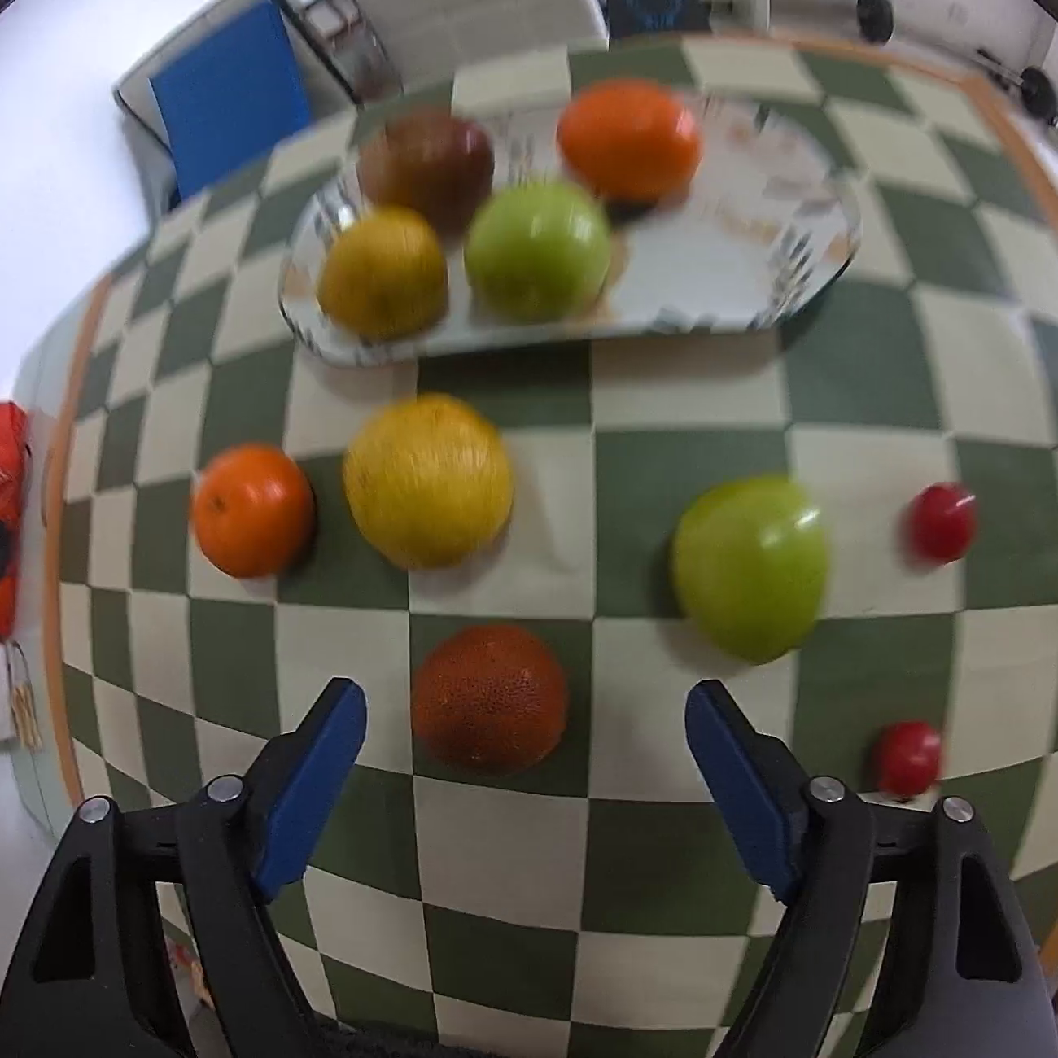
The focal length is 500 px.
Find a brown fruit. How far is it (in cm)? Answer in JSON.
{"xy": [488, 707], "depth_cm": 14.9}
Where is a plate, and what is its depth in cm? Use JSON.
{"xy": [756, 268], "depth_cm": 16.9}
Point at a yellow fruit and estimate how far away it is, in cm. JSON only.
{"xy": [427, 481], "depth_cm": 15.1}
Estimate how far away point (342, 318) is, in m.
0.180
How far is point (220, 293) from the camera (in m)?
0.266
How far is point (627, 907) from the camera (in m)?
0.177
